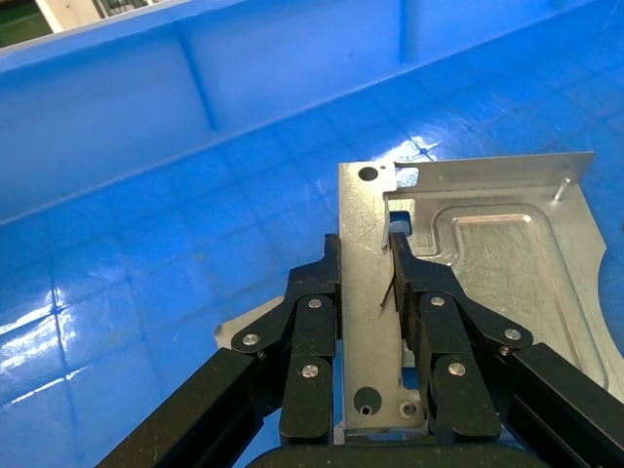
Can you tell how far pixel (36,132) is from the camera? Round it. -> Around 0.26 metres
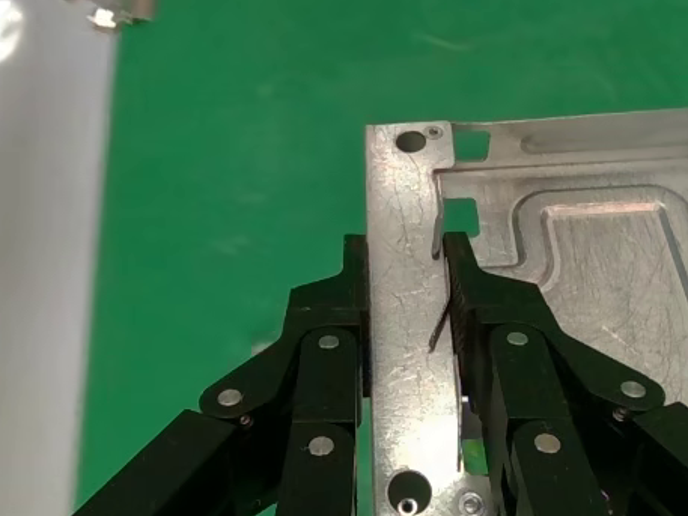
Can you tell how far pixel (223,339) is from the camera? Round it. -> Around 0.27 metres
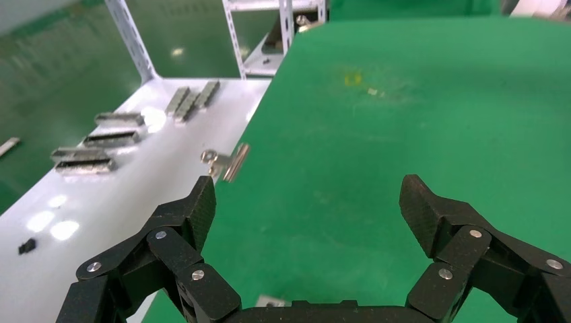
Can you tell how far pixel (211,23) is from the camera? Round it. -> Around 3.04 metres
